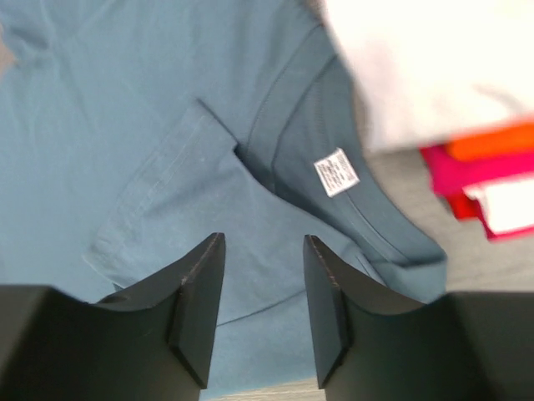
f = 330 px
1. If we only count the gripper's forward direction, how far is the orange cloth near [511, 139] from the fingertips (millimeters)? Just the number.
5
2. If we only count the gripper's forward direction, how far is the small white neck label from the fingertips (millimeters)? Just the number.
83
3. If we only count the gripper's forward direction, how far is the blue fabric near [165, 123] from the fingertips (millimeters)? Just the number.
147
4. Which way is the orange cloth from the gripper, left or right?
right
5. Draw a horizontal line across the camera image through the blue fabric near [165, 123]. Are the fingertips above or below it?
below
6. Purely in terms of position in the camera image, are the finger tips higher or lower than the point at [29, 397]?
higher
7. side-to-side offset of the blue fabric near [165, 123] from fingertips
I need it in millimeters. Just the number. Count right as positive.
-86
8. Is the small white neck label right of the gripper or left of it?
right
